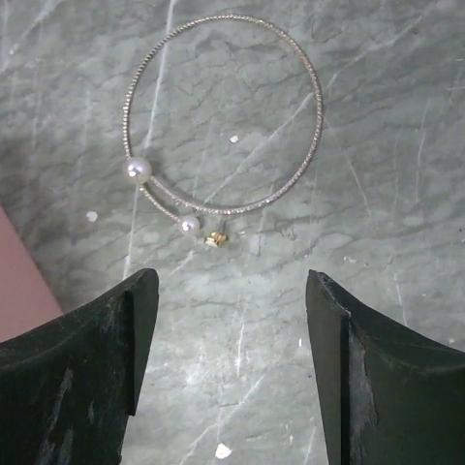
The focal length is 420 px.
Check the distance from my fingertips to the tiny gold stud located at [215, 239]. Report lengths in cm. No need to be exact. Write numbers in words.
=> eight centimetres
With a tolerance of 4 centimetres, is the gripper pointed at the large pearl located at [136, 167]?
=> no
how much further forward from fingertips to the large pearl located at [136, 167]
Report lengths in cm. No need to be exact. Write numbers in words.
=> nine centimetres
